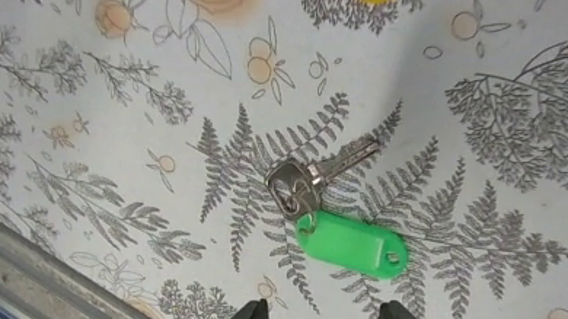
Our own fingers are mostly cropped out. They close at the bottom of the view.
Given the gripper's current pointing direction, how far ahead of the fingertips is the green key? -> 2.6 inches.
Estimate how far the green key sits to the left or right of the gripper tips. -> Right by 0.5 inches.
